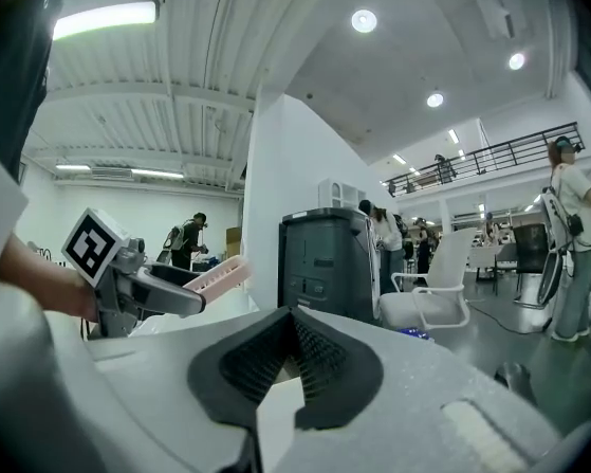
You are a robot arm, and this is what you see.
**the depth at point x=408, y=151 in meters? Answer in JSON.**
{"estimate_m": 5.03}

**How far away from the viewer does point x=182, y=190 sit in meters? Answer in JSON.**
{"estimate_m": 3.41}

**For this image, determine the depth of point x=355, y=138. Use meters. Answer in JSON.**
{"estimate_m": 5.74}

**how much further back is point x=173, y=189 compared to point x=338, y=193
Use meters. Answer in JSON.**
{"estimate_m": 0.91}

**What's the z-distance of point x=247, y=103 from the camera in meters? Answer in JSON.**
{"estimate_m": 1.51}

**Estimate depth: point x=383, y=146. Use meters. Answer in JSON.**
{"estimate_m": 5.27}

